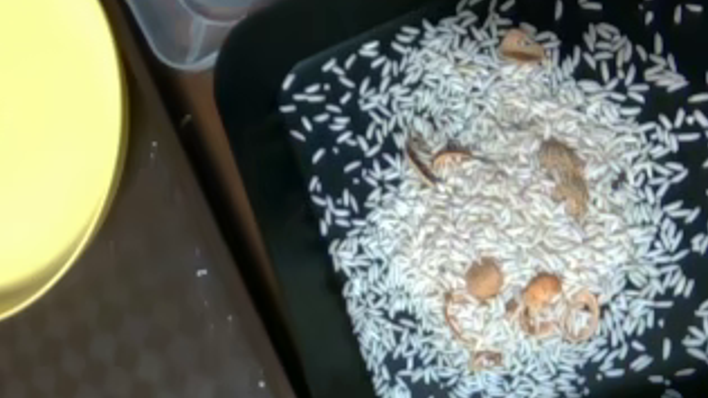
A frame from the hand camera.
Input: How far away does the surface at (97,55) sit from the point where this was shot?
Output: The surface at (97,55) sits about 308 mm away.
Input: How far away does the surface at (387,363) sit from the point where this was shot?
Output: The surface at (387,363) sits about 278 mm away.
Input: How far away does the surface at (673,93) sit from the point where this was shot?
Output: The surface at (673,93) sits about 256 mm away.
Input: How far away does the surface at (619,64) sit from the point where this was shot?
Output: The surface at (619,64) sits about 261 mm away.
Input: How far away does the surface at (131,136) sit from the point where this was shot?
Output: The surface at (131,136) sits about 307 mm away.
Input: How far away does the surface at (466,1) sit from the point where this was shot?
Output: The surface at (466,1) sits about 275 mm away.
